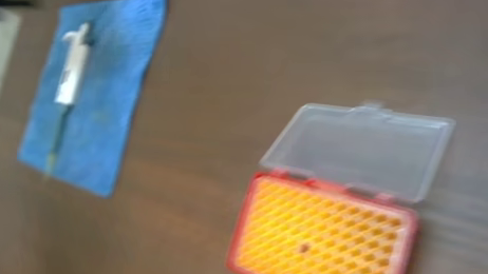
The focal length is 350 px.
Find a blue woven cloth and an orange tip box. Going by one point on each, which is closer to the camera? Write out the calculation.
Blue woven cloth: at (127, 19), depth ≈ 53.7 cm
Orange tip box: at (326, 228), depth ≈ 25.2 cm
Depths: 25.2 < 53.7
Answer: orange tip box
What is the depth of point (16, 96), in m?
0.728
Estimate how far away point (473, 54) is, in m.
0.266
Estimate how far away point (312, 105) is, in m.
0.335
